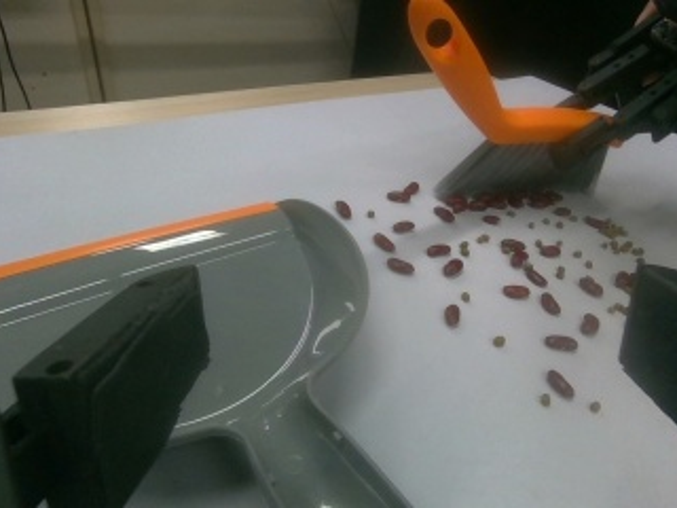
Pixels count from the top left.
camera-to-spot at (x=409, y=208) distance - 12 inches.
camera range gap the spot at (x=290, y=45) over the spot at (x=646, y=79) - 50 inches.
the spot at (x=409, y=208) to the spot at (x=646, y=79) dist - 7 inches.
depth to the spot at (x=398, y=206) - 12 inches.
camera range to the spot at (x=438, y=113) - 19 inches.
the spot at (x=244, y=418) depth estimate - 7 inches.
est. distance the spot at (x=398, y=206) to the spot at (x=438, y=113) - 8 inches.
